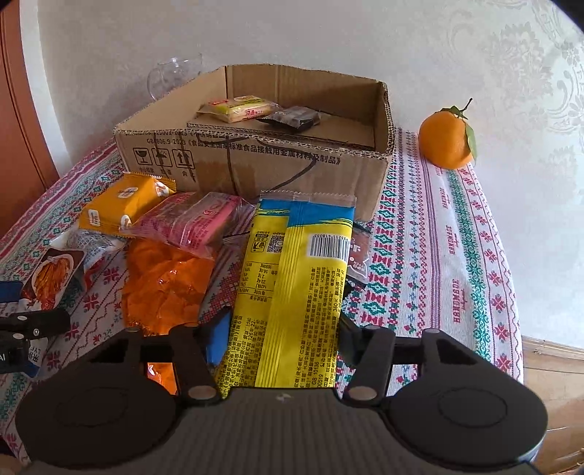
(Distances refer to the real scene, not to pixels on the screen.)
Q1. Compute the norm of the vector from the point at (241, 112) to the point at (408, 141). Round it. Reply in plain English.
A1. Best guess: 25 centimeters.

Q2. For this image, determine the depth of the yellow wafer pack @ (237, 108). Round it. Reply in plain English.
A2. About 31 centimeters from the camera.

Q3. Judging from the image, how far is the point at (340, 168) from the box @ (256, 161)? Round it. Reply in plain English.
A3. I'd say 6 centimeters.

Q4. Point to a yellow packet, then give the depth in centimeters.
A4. (296, 289), 13 centimeters

